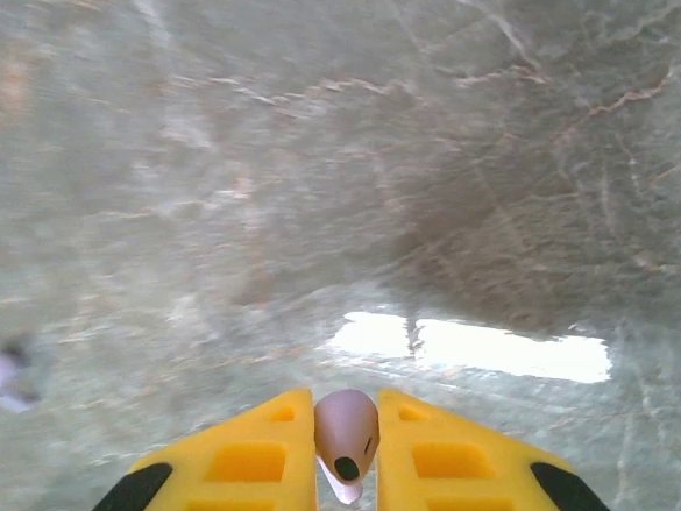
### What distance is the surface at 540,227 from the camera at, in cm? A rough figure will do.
9 centimetres.

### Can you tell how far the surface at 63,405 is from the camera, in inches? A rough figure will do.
8 inches.

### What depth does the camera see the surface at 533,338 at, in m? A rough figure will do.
0.10 metres.

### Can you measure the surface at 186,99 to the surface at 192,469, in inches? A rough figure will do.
3 inches.

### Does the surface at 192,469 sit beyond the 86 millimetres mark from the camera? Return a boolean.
False

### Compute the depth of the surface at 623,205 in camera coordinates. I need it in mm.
83 millimetres.

